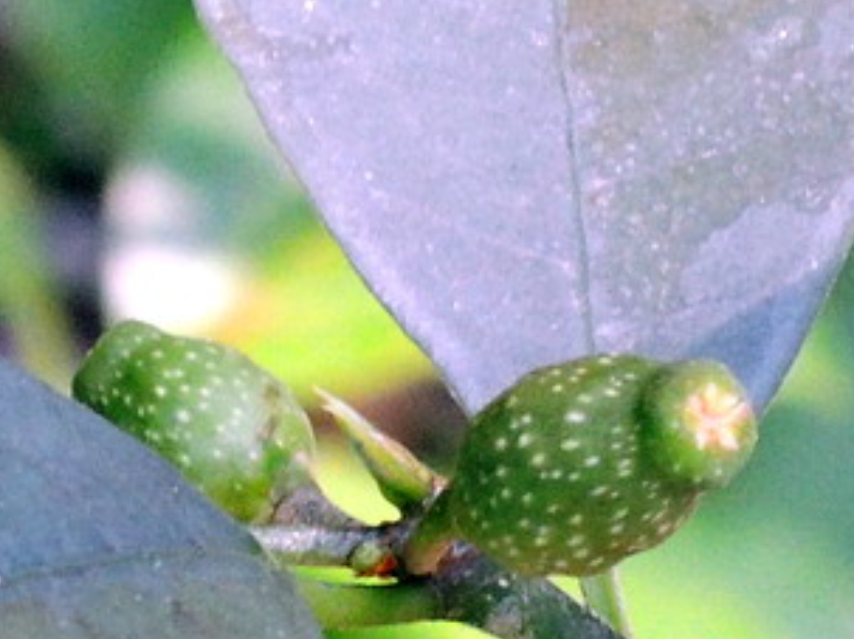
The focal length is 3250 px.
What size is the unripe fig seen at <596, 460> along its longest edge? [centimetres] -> 1.4 cm.
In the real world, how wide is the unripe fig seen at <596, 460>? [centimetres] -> 0.9 cm.
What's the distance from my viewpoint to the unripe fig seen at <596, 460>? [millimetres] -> 146 mm.
